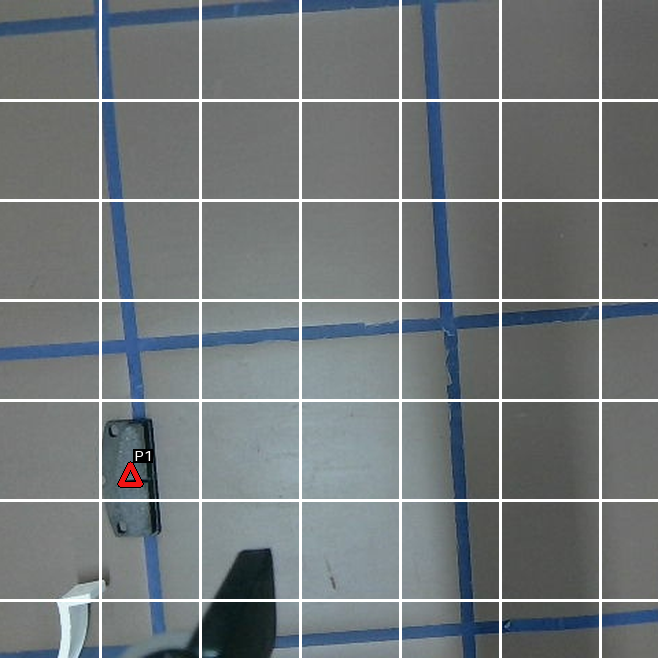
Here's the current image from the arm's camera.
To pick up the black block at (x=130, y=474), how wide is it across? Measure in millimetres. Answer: 41 mm
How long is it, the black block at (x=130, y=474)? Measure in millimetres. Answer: 88 mm
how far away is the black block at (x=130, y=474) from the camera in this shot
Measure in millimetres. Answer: 477 mm
